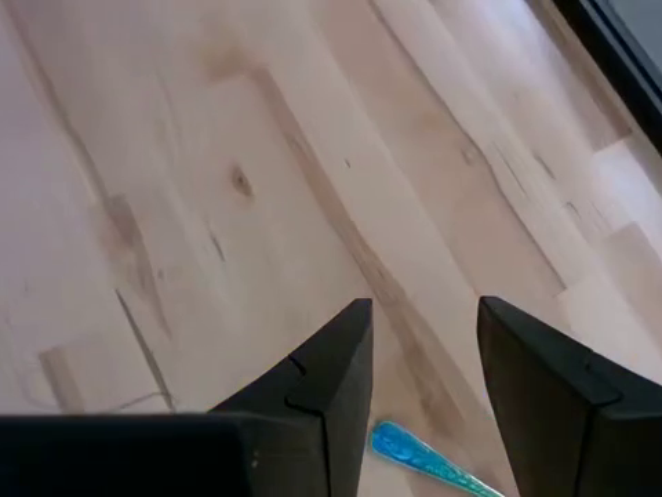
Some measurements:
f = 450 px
1. How far does the arm still need to advance before the fingertips are even with the blue-handled utensil at column 422, row 457 in mm? A rough figure will do. Write numbers in words.
one hundred one millimetres
2. Operator here: in the gripper camera, should I jog up or down to aim at the blue-handled utensil at column 422, row 457?
down
